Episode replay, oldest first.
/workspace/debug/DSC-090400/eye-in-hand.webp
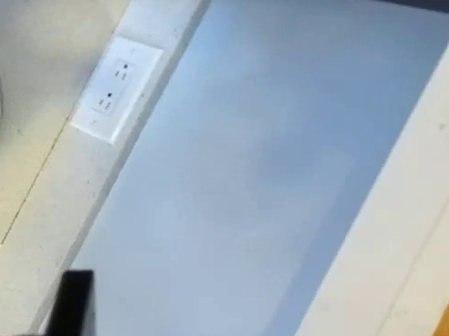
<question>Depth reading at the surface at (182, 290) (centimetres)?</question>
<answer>67.4 cm</answer>
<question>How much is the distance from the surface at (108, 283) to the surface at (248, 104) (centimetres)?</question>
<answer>24.4 cm</answer>
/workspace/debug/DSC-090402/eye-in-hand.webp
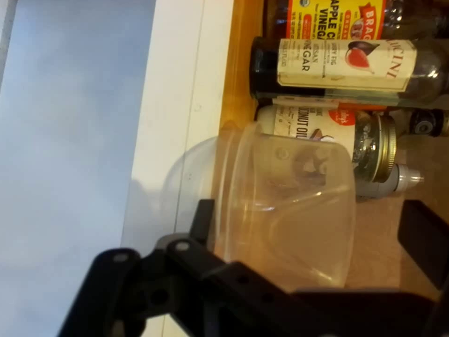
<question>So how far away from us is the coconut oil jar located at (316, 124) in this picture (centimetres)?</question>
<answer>32.7 cm</answer>
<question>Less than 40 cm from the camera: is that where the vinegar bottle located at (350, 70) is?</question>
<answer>yes</answer>
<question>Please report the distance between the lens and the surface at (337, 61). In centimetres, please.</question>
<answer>27.4 cm</answer>
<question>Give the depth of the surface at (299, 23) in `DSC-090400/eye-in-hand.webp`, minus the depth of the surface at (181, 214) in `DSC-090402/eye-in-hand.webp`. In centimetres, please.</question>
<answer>53.0 cm</answer>
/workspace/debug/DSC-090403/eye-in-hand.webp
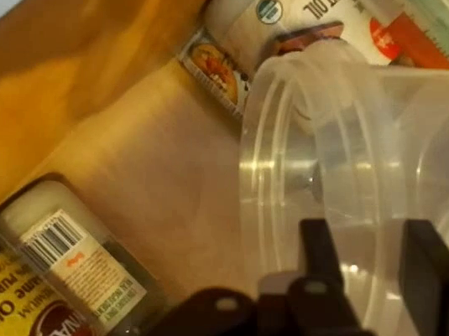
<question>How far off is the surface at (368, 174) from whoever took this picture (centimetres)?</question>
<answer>16.9 cm</answer>
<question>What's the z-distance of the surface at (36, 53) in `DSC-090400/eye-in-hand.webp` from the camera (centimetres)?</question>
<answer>75.4 cm</answer>
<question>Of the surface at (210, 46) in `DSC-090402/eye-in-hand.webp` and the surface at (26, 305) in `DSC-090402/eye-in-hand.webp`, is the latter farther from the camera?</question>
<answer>yes</answer>
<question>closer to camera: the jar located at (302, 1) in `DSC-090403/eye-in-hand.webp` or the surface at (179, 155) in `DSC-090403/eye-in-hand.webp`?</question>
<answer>the jar located at (302, 1) in `DSC-090403/eye-in-hand.webp`</answer>
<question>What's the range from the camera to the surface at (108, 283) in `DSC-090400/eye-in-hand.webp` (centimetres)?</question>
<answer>71.5 cm</answer>
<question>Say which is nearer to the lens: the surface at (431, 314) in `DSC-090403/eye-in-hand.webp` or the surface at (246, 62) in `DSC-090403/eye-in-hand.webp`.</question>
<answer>the surface at (431, 314) in `DSC-090403/eye-in-hand.webp`</answer>
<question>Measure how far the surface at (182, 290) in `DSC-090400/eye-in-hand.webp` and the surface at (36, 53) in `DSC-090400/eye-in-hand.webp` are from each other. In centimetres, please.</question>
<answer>31.9 cm</answer>
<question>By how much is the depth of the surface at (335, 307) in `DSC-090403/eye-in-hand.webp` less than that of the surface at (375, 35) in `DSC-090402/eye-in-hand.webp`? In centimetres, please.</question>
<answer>20.4 cm</answer>
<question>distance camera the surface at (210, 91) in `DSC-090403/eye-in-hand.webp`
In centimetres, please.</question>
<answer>46.5 cm</answer>
